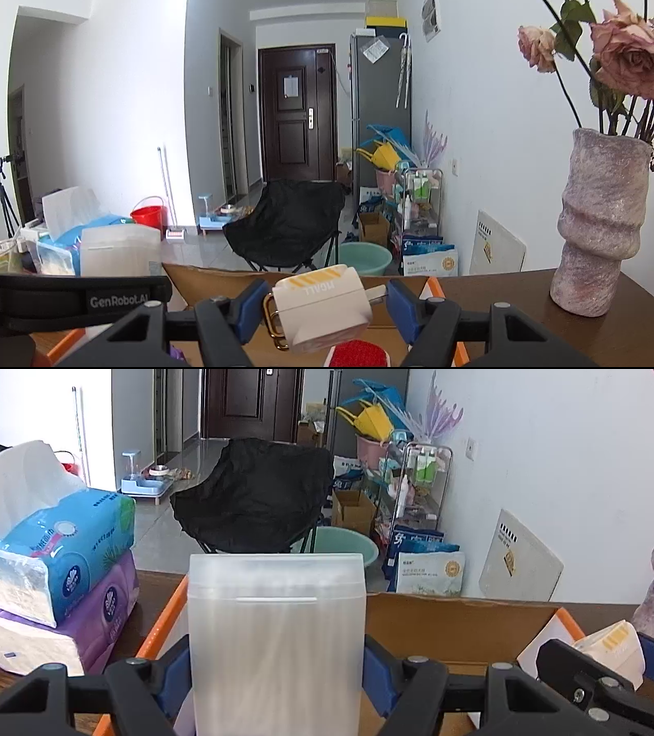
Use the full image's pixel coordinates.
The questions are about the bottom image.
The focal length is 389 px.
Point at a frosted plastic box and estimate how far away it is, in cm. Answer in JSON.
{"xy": [277, 649], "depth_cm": 11.6}
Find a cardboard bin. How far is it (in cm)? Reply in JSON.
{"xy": [457, 621], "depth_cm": 29.1}
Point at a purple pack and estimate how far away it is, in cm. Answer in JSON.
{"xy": [73, 631], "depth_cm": 23.6}
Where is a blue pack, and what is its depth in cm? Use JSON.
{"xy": [47, 554], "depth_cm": 21.7}
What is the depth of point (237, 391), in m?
4.113
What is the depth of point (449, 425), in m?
1.739
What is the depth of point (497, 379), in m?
1.239
